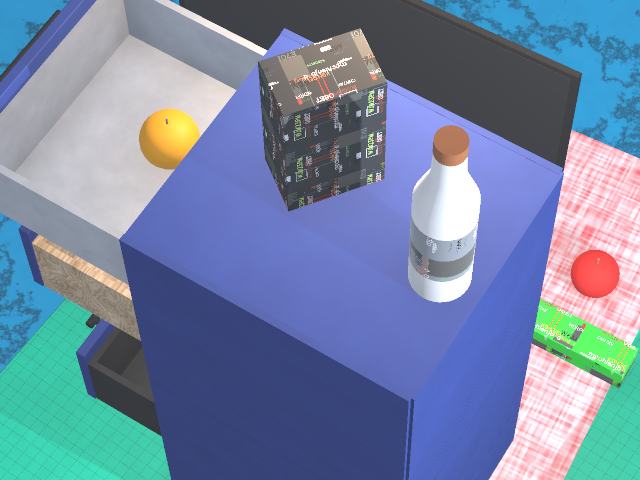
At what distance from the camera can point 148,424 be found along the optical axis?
2203mm

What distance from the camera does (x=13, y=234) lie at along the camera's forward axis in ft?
11.373

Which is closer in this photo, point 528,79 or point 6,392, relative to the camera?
point 528,79

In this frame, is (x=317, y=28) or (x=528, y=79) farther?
(x=317, y=28)

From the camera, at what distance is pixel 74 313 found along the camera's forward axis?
2448 millimetres

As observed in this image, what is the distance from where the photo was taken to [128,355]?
88.13 inches

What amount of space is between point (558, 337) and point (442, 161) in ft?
2.884

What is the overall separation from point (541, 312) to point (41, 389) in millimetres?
654

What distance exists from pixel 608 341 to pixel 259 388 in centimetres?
66.9

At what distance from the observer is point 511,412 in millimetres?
2223

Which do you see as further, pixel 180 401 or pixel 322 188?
pixel 180 401

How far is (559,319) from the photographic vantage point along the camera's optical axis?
2389 millimetres

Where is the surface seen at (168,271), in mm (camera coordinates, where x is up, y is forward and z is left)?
(-30, 1754, 144)

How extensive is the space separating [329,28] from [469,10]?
149.0 cm

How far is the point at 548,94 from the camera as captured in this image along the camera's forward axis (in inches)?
83.68

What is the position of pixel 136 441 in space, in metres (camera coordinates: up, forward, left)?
(-0.256, 2.355, 0.233)

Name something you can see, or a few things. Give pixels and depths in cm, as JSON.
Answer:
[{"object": "bottle", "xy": [444, 221], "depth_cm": 160.0}]

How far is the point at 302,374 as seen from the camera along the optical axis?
1.767 metres
